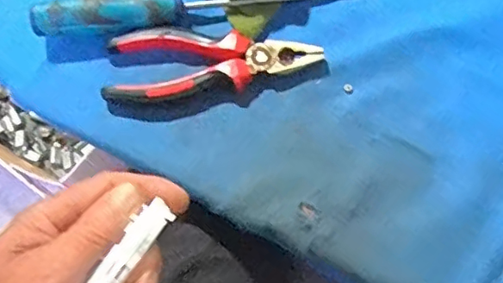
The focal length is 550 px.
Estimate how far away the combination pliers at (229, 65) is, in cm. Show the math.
Edge pixels: (102, 87), (324, 59)
Physical size across the view ≈ 16.4 cm
Apparent size = sqrt((324 - 102)^2 + (87 - 59)^2) = 224 px
Depth = focal length * physical size / apparent size = 550 * 16.4 / 224 = 40.3 cm
